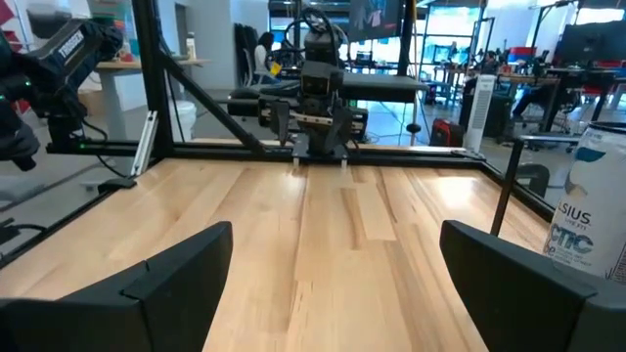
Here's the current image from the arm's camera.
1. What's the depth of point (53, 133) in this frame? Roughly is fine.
72 cm
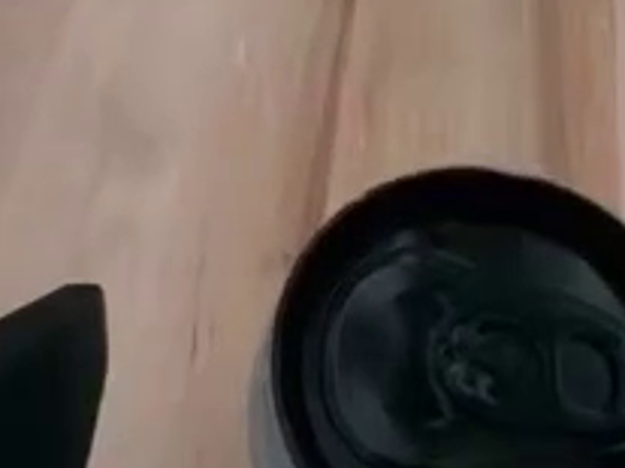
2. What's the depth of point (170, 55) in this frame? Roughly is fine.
32 cm
